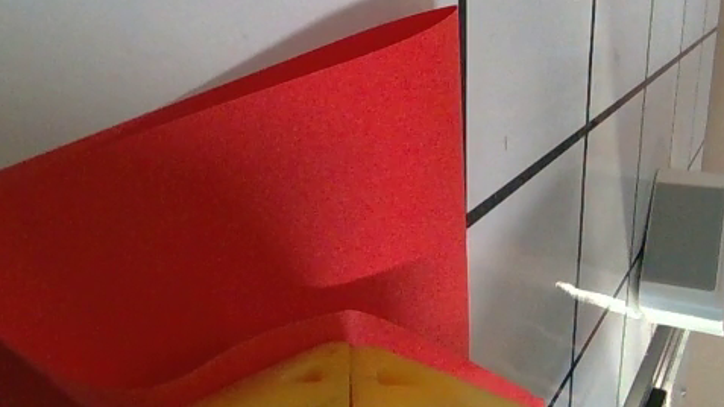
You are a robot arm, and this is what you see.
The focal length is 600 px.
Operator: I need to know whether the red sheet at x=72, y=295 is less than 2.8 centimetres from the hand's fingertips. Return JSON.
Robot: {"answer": false}
